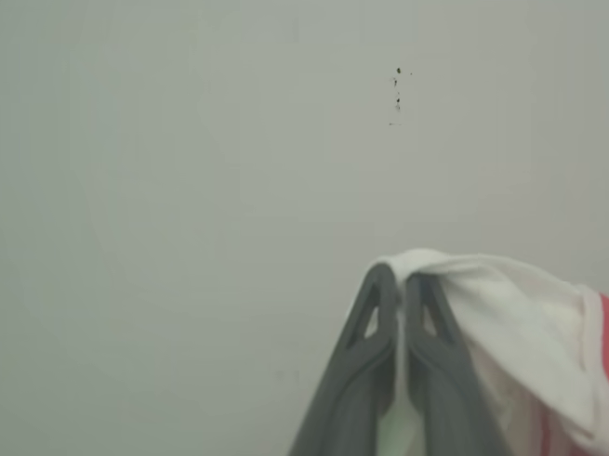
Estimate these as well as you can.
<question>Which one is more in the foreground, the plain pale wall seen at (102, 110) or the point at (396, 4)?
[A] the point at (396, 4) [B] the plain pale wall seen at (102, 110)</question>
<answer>[A] the point at (396, 4)</answer>
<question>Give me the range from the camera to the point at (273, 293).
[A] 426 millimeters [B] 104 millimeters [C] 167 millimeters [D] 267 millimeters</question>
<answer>[A] 426 millimeters</answer>
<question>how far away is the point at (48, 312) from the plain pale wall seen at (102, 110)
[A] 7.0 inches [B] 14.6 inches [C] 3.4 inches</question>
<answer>[A] 7.0 inches</answer>
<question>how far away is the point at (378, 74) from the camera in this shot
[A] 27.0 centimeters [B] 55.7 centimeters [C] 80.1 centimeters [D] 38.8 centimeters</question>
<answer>[D] 38.8 centimeters</answer>
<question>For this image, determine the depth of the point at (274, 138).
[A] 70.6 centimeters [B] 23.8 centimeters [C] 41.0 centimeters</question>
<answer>[C] 41.0 centimeters</answer>
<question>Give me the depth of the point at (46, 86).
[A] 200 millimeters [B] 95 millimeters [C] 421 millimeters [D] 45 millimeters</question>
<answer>[C] 421 millimeters</answer>
